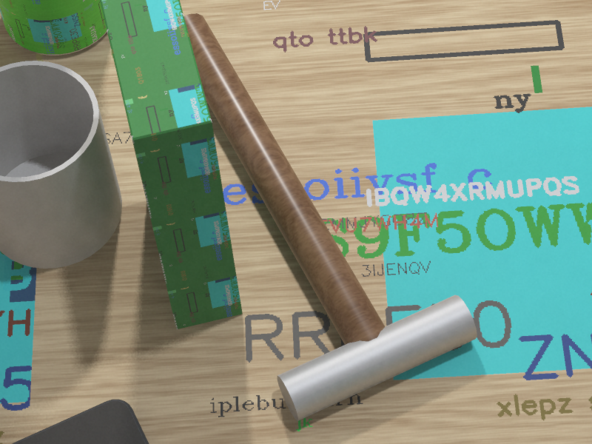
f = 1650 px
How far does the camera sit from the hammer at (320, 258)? 93.1 centimeters
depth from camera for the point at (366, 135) 100.6 centimeters
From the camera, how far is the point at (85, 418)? 90.5 centimeters
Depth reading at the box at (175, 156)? 79.9 centimeters
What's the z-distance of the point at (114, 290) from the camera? 95.7 centimeters
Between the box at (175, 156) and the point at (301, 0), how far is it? 29.4 centimeters
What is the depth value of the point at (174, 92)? 79.3 centimeters
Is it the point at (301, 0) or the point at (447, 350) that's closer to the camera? the point at (447, 350)
